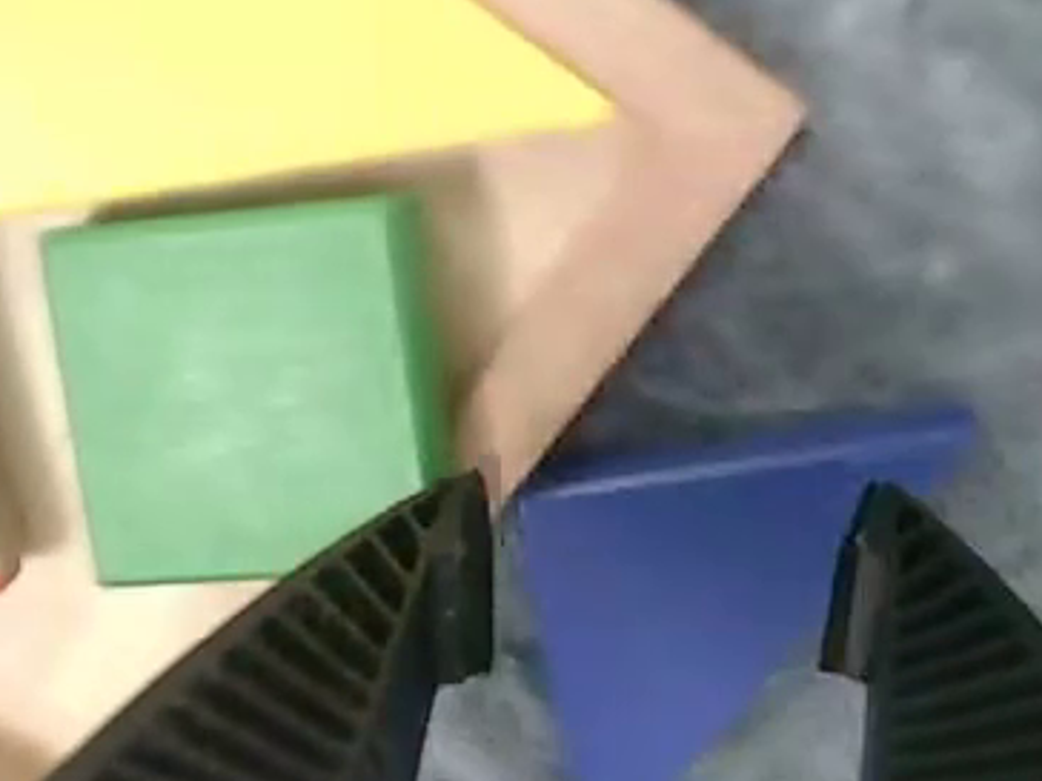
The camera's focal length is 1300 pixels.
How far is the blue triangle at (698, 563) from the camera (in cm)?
14.3
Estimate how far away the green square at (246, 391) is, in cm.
12.8
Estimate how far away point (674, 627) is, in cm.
14.3
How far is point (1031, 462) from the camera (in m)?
0.146
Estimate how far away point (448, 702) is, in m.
0.154
